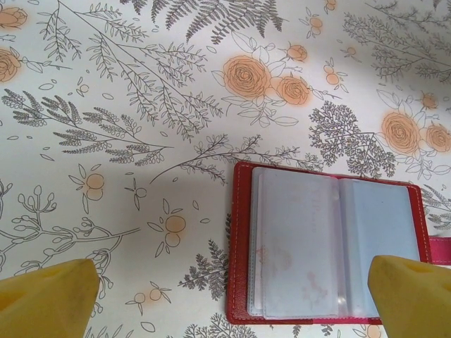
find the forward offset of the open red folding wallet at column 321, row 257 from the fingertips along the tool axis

72 millimeters

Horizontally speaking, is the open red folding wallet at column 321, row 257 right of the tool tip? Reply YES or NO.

YES

